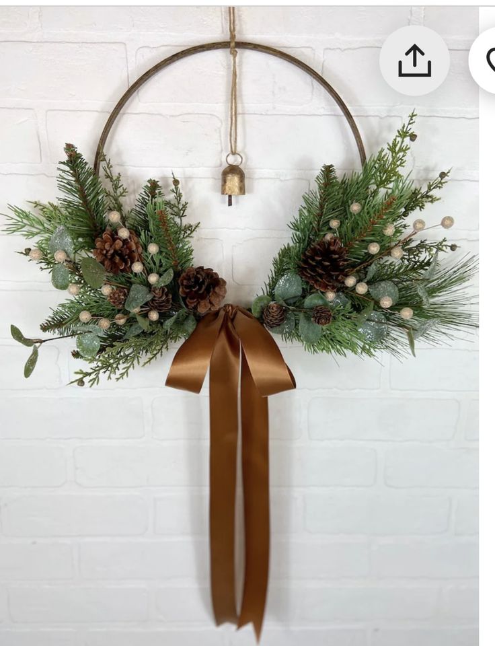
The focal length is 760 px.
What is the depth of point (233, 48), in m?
0.934
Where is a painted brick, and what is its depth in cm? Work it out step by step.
Position in the image: (387, 416)
Edges: (308, 417), (456, 418)
Span in the image = √((456 − 308)² + (418 − 417)²) = 148 px
True span ≈ 20.3 cm
Depth = focal length × true span / span in the image = 760 × 20.3 / 148 = 104.2 cm
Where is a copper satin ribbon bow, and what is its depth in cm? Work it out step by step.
Position in the image: (254, 420)
Edges: (230, 305), (243, 625)
Span in the image = √((243 − 230)² + (625 − 305)²) = 320 px
True span ≈ 41.7 cm
Depth = focal length × true span / span in the image = 760 × 41.7 / 320 = 99.0 cm
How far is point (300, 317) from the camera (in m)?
0.927
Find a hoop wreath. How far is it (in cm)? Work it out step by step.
Position in the image: (300, 303)
Edges: (14, 332), (474, 271)
Span in the image = √((474 − 14)² + (332 − 271)²) = 464 px
True span ≈ 57.0 cm
Depth = focal length × true span / span in the image = 760 × 57.0 / 464 = 93.4 cm
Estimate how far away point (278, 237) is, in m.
0.995
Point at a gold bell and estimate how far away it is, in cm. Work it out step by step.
Position in the image: (233, 181)
Edges: (228, 155), (231, 206)
Span in the image = √((231 − 228)² + (206 − 155)²) = 51 px
True span ≈ 6.2 cm
Depth = focal length × true span / span in the image = 760 × 6.2 / 51 = 92.4 cm
